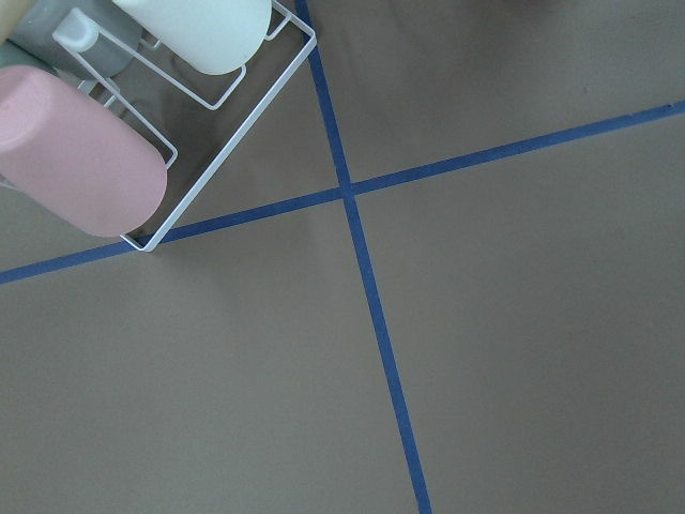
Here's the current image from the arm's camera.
Camera-to-point at (x=385, y=271) range, in centimeters? A rough figure will do.
Depth: 40 cm.
Check: the point at (x=322, y=354) nearer than 20 cm to camera? Write 1 for yes and 0 for no.
0
Say how far the point at (x=385, y=271) is from the point at (x=322, y=354). (in centimeters) A rough figure will do.
~8 cm
